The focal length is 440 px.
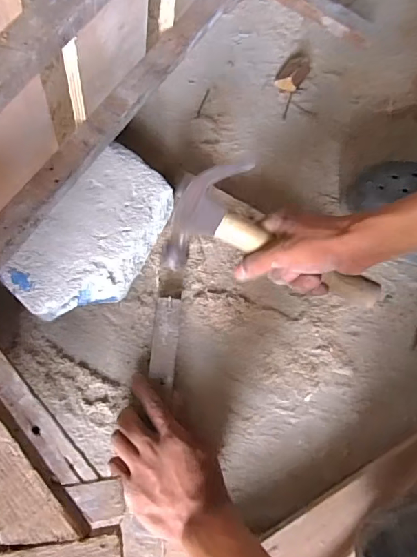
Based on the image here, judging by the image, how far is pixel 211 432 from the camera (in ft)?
1.605

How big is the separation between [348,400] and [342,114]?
373 millimetres

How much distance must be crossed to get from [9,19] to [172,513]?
0.423 m

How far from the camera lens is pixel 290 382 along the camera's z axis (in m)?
0.521

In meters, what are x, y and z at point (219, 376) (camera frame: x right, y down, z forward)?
(0.008, 0.106, 0.507)

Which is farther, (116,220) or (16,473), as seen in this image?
(116,220)

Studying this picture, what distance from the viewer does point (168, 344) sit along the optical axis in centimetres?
48.4

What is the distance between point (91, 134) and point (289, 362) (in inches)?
13.13

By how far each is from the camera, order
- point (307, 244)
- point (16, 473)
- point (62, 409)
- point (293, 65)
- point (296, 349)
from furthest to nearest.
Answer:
point (293, 65) → point (296, 349) → point (62, 409) → point (307, 244) → point (16, 473)

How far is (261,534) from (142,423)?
0.153 meters

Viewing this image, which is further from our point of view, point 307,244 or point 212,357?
point 212,357

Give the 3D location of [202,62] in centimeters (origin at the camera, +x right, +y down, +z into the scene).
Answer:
(-1.1, -30.5, 61.4)

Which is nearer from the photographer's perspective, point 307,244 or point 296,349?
point 307,244

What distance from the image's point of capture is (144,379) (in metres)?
0.471

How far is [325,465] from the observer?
509mm

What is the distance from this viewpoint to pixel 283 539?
447 millimetres

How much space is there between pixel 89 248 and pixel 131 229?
1.90 inches

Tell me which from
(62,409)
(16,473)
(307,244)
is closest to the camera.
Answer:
(16,473)

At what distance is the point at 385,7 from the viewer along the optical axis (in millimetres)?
705

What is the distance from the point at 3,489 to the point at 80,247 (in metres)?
0.273

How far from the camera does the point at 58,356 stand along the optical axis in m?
0.478

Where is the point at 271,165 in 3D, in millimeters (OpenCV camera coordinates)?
(78, -150, 592)

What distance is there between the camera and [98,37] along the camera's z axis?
0.383m
